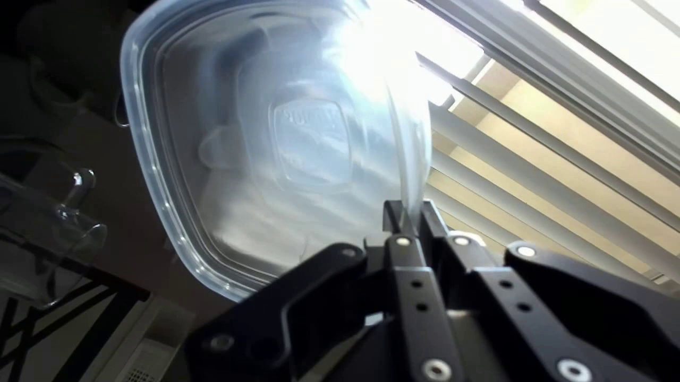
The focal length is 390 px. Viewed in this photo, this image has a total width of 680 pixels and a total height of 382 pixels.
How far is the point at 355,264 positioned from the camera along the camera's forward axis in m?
0.115

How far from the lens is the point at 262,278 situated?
0.218 m

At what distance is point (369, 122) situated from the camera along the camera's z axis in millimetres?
198

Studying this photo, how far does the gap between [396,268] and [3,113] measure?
43.1 cm

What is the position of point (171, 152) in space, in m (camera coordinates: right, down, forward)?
(-0.092, -0.021, 0.209)

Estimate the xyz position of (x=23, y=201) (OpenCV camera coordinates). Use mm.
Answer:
(-306, 10, 374)

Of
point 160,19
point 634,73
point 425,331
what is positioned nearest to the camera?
point 425,331

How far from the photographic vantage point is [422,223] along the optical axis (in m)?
0.150

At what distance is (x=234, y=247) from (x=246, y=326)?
0.459ft

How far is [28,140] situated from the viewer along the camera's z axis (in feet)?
1.225

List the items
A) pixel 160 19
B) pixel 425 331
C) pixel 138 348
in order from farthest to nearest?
1. pixel 138 348
2. pixel 160 19
3. pixel 425 331

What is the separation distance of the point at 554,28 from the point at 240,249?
0.749 meters

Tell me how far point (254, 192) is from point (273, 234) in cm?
2.7

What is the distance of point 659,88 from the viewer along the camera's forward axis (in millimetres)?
724

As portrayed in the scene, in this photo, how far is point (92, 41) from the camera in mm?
403

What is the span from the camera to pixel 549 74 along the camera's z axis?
0.731 metres

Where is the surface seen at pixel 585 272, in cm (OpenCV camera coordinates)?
(6.8, 2.3, 10.9)

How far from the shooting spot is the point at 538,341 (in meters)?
0.075

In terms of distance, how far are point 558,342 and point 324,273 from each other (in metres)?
0.058

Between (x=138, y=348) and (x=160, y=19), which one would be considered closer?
(x=160, y=19)

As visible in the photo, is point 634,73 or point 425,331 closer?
point 425,331

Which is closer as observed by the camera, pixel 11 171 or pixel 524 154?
pixel 11 171

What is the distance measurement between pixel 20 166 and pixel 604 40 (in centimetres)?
89.2
